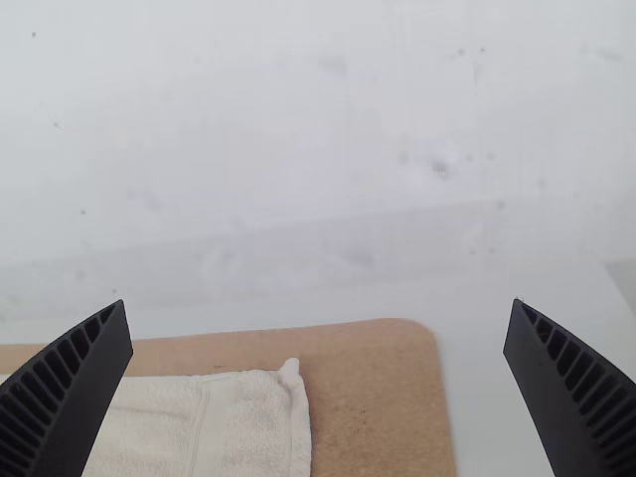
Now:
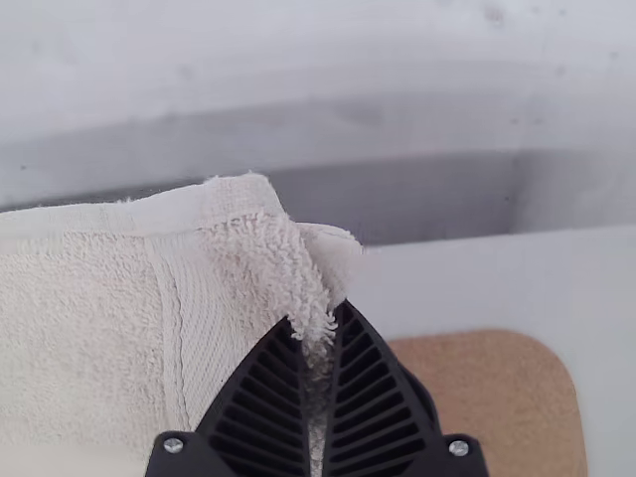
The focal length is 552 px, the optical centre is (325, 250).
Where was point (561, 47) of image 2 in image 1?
[497, 185]
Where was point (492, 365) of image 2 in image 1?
[384, 332]
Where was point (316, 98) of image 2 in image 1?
[325, 245]
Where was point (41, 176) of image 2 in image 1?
[123, 300]
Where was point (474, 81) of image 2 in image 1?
[436, 224]
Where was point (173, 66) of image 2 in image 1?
[225, 219]
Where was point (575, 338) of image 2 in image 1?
[443, 322]
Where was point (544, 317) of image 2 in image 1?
[423, 313]
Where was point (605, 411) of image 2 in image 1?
[459, 354]
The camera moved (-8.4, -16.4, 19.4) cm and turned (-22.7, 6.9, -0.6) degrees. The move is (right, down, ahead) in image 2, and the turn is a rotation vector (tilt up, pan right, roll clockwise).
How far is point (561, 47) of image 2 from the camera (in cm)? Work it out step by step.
In image 1: (497, 185)
Lens distortion: too large to triangulate
Estimated depth: about 48.1 cm
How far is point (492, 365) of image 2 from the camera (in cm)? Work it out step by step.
In image 1: (384, 332)
Lens distortion: too large to triangulate
Estimated depth: about 24.3 cm
